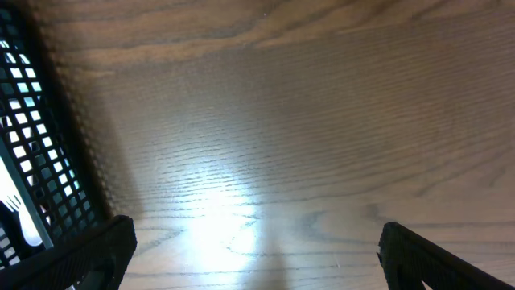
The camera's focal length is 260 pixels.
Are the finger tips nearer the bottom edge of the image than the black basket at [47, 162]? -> Yes.
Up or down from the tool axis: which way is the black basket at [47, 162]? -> Down.
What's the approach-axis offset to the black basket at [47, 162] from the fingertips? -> Roughly 5.0 in.
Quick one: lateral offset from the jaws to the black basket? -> Left 7.3 in.
